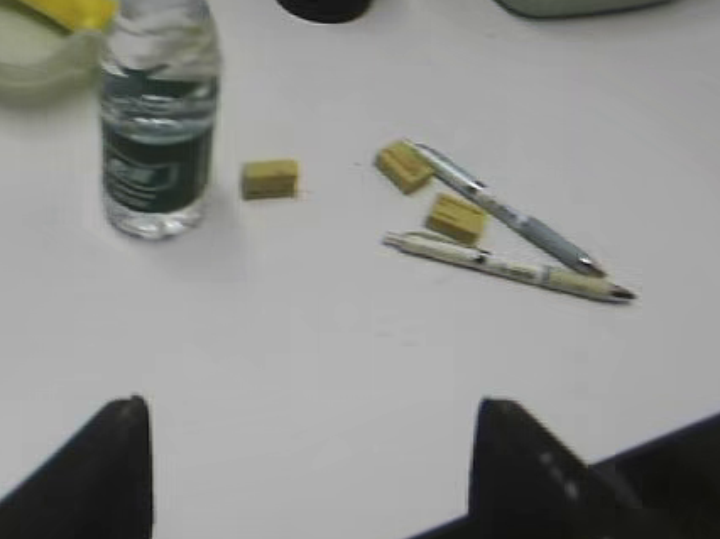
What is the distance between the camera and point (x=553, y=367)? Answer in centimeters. About 45.1cm
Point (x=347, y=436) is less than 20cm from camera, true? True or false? False
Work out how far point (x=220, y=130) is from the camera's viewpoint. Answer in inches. About 19.9in
